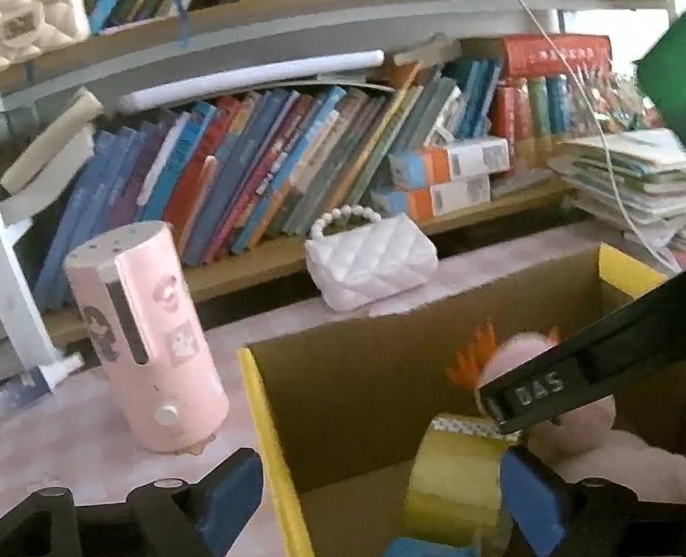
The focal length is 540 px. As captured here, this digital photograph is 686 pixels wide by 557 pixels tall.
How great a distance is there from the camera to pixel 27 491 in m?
0.367

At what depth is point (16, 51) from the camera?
422 millimetres

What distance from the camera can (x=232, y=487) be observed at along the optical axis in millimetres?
117

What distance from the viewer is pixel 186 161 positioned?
592 millimetres

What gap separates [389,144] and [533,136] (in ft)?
0.904

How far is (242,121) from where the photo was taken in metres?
0.600

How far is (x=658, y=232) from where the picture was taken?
0.510 metres

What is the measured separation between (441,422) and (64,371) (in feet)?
1.449

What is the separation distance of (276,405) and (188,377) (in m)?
0.112

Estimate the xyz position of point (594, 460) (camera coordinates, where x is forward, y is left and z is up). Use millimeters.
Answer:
(222, -118, -85)

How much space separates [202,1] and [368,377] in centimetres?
49.0

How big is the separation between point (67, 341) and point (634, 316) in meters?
0.575

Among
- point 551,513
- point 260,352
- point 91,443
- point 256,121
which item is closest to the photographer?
point 551,513

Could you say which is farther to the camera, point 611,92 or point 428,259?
point 611,92

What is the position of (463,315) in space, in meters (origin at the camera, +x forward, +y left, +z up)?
(0.308, -0.070, -0.021)

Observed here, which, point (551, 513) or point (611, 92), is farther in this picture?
point (611, 92)

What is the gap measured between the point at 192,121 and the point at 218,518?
1.794 ft

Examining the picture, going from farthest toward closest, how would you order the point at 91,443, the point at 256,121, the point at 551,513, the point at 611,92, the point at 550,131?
1. the point at 550,131
2. the point at 611,92
3. the point at 256,121
4. the point at 91,443
5. the point at 551,513

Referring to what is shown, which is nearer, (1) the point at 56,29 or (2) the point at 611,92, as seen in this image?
(1) the point at 56,29

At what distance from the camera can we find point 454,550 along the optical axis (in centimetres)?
18.9

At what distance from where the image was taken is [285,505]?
0.577 feet

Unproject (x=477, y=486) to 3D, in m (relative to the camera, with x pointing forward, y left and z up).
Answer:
(0.210, -0.057, -0.088)

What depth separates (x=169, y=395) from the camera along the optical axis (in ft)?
1.215
